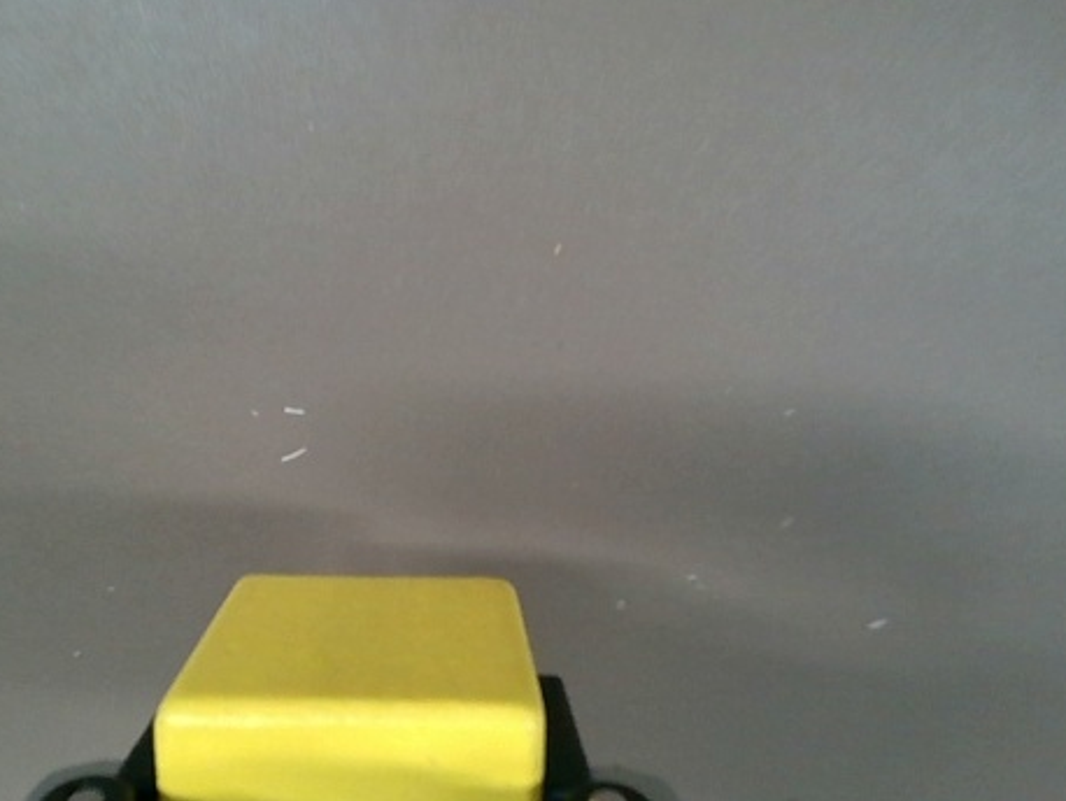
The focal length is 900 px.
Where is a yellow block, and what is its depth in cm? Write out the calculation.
Position in the image: (350, 725)
Edges: (157, 763), (543, 763)
Span in the image = 543 - 157 = 386 px
Physical span ≈ 5.2 cm
Distance from the camera = focal length · physical span / span in the image = 900 · 5.2 / 386 = 12.1 cm
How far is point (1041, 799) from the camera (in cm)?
22.2
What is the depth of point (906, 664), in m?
0.22
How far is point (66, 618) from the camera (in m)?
0.22
